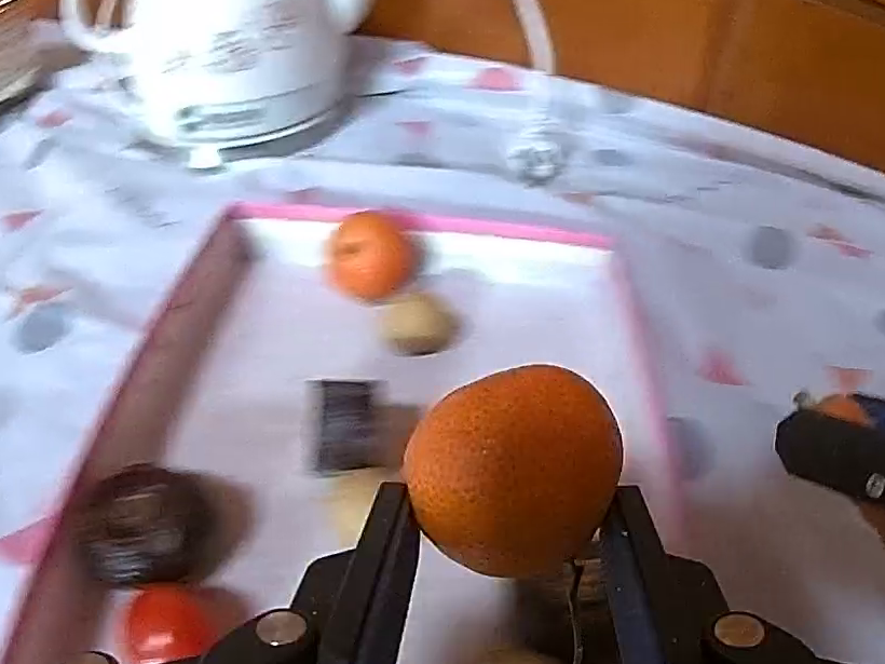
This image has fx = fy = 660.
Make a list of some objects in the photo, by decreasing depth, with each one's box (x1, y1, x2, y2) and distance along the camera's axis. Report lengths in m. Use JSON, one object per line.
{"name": "brown round object", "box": [379, 292, 459, 356], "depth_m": 0.264}
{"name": "small black box", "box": [310, 380, 382, 474], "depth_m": 0.200}
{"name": "brown round object", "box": [78, 463, 213, 586], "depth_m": 0.168}

